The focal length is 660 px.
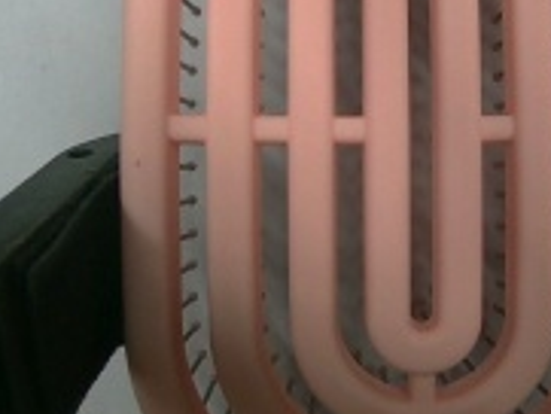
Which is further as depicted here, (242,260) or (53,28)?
(53,28)

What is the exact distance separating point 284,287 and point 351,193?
0.081 feet

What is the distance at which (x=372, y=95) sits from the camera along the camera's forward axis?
0.073m

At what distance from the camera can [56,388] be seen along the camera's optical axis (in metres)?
0.072

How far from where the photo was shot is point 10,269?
6.6 centimetres

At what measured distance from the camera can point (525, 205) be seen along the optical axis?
71mm

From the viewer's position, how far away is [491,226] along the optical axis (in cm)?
10.6

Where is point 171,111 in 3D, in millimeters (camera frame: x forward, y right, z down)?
(79, -12, -11)

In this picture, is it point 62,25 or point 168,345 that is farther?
point 62,25

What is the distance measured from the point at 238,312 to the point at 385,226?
0.019 meters

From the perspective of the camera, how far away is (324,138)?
0.074 meters

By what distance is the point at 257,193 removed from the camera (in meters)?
0.077

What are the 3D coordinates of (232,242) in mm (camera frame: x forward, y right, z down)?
(77, -4, 4)

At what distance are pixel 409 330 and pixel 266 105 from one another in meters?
0.046

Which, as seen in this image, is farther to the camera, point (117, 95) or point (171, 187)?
point (117, 95)

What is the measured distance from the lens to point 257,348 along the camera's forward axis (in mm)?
78

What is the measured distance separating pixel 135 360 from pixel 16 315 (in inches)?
0.69
